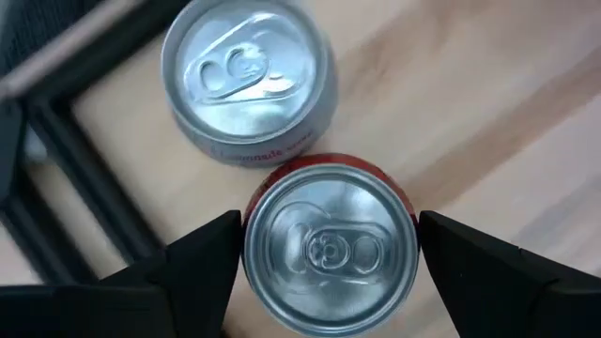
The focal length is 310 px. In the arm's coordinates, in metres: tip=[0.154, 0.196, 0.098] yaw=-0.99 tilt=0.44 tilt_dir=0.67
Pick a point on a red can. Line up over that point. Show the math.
Red can: pixel (331, 246)
Going straight down, the gripper lands at: (331, 225)
Gap right in the image: about -0.001 m
Gap up in the image: about -0.005 m
Image right, in the arm's axes = (cos(yaw), sin(yaw)) = (cos(-0.99), sin(-0.99)) = (0.549, -0.836)
Image up, in the arm's axes = (-sin(yaw), cos(yaw)) = (0.836, 0.549)
Move = gap right * image right + gap up * image up = -0.001 * (0.549, -0.836) + (-0.005) * (0.836, 0.549) = (-0.005, -0.002) m
Goal = tip + move = (0.154, 0.196) + (-0.005, -0.002) = (0.149, 0.194) m
Length of the move = sqrt((-0.005)^2 + (-0.002)^2) = 0.005 m
Lined up to begin with (within 0.02 m)? 0.005 < 0.02, so yes
